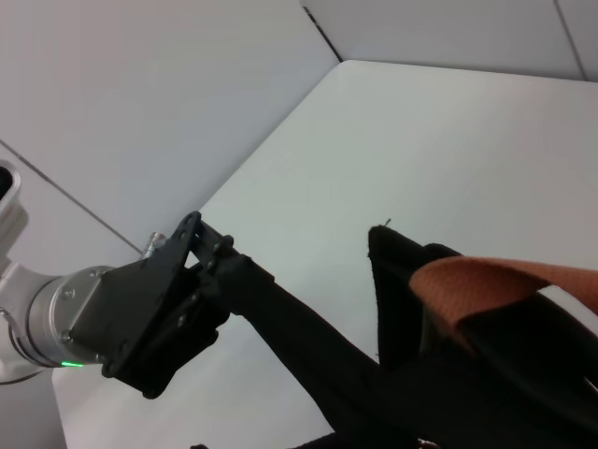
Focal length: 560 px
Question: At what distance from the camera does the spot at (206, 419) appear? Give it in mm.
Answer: 524

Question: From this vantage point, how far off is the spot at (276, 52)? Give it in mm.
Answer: 823

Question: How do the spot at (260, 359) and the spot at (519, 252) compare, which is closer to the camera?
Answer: spot at (519, 252)

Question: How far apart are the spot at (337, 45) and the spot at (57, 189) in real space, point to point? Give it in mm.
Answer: 443

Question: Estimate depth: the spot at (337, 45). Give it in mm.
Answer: 847

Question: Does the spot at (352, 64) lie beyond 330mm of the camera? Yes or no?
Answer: yes

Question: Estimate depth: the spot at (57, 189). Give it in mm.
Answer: 724

